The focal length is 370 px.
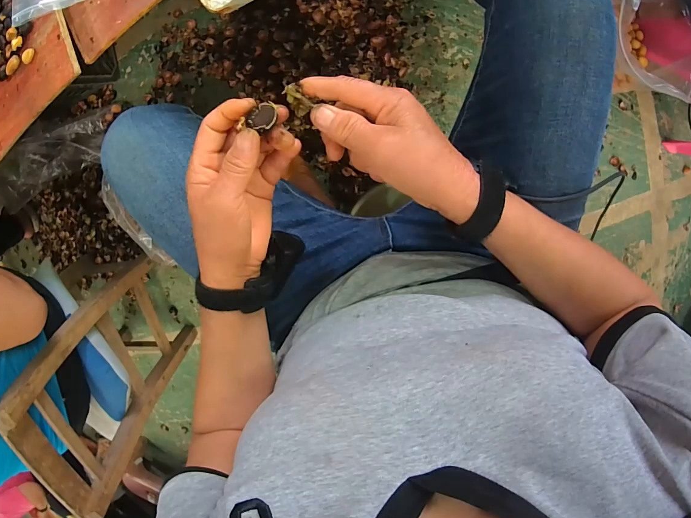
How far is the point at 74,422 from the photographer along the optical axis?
53.3cm

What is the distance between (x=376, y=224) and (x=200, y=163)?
0.718 ft

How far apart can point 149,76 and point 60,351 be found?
60.8cm

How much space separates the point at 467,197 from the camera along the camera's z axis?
0.803 feet

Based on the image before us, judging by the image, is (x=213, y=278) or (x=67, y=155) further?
(x=67, y=155)

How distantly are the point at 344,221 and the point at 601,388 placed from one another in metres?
0.33

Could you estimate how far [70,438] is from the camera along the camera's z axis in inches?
17.22

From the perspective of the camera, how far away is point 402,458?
18.7 centimetres

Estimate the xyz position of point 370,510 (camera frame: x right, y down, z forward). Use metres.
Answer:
(0.016, 0.137, 0.169)

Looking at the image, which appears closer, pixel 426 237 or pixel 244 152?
pixel 244 152

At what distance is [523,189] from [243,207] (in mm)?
245

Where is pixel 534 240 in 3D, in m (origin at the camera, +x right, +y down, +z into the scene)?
(0.144, -0.012, 0.259)

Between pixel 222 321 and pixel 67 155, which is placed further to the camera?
pixel 67 155

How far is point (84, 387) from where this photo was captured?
1.935 ft

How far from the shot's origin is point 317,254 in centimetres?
40.9

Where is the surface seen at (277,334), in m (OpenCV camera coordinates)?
(-0.080, 0.090, 0.432)

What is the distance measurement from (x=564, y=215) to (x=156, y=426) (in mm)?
1517

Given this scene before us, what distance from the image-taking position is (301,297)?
1.363ft

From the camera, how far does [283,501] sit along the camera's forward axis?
7.16 inches

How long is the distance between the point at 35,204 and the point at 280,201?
3.117ft

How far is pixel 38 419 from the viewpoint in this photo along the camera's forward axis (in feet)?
1.36

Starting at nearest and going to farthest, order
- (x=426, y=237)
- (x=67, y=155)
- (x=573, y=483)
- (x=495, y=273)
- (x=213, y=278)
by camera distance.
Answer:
1. (x=573, y=483)
2. (x=213, y=278)
3. (x=495, y=273)
4. (x=426, y=237)
5. (x=67, y=155)

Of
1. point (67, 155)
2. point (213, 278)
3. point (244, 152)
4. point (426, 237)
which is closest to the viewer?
point (244, 152)
